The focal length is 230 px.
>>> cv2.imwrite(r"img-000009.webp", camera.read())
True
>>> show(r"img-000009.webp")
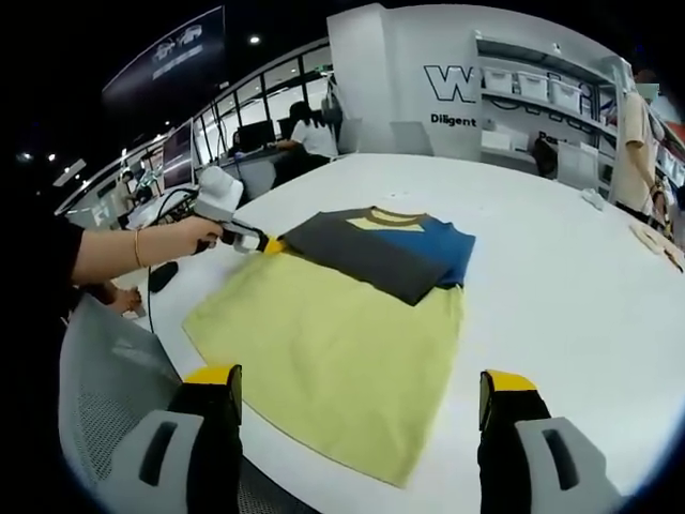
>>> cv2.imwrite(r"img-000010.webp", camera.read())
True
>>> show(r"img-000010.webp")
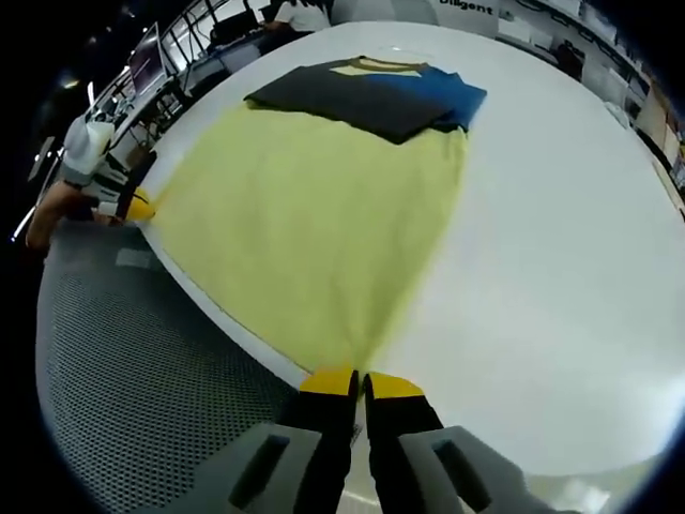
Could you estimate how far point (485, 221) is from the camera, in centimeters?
It's roughly 14.3 cm from the lens.
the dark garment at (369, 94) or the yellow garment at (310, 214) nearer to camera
It looks like the yellow garment is nearer.
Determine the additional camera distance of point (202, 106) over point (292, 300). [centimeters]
The gap is 20.6 cm.
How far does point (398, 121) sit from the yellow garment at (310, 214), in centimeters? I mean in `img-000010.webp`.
That's roughly 13.3 cm.
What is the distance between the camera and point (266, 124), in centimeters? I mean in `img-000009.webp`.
About 239.0 cm.
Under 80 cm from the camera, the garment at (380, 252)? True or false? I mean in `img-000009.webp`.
True.
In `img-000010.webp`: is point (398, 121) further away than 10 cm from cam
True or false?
True.
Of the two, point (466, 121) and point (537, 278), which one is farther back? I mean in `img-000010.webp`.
Point (466, 121) is the more distant one.
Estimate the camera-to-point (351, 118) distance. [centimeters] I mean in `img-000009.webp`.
Point (351, 118) sits about 193.7 cm away.
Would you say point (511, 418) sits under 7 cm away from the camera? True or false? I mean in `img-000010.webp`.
False.
